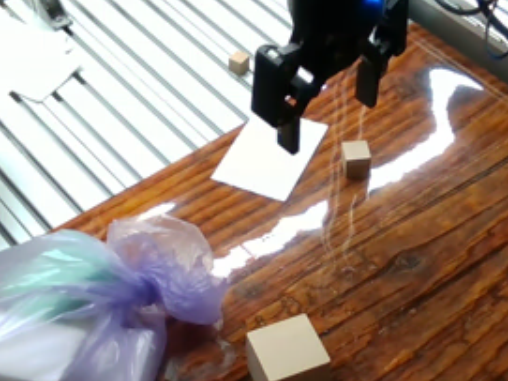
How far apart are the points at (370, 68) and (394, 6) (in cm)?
5.9
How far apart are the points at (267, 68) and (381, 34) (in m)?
0.136
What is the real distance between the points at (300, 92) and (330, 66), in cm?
3.0
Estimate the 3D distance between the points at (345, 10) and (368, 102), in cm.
14.9
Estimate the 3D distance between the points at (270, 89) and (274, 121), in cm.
2.8
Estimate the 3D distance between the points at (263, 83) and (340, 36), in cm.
7.0
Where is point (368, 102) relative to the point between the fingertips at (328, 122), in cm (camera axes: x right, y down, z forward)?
3.5, -2.1, 1.5
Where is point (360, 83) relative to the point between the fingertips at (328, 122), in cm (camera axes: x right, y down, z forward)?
2.8, -3.6, 0.9
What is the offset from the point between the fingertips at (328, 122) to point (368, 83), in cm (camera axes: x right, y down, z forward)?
3.4, -3.4, 0.1
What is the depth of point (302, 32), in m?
0.641
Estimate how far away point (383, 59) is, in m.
0.717
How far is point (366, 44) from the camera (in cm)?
67.6
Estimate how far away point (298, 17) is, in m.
0.635
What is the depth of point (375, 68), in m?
0.727
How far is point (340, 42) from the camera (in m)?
0.665
